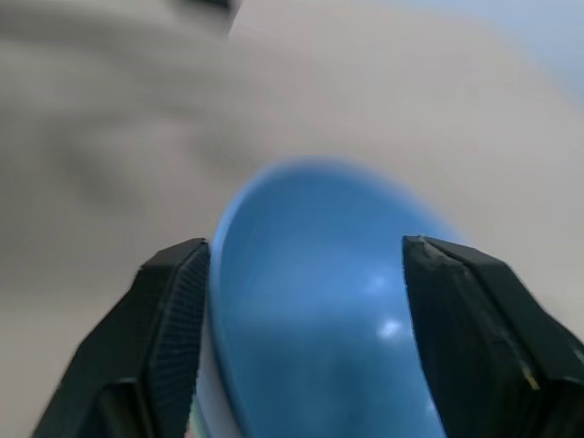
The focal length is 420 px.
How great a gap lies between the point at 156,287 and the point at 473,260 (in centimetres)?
5.7

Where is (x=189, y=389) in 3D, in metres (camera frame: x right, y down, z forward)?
(-0.019, 0.031, 0.076)

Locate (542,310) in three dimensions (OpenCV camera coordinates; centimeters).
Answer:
(3.9, 1.4, 6.7)

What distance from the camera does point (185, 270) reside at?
0.256 feet

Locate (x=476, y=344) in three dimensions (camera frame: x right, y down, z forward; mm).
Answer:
(28, 19, 67)

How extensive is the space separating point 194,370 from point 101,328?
0.89 inches

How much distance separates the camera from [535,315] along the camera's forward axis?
6.6 centimetres

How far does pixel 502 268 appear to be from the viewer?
0.075 meters

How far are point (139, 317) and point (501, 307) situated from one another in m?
0.056

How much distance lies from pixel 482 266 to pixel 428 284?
0.013 m

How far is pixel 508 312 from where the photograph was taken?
6.6cm

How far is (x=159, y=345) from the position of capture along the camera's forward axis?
2.46 inches

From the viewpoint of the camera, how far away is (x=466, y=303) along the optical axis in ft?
0.231

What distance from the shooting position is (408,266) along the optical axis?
0.330 ft

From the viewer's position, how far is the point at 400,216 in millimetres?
163

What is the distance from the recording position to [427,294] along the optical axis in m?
0.087
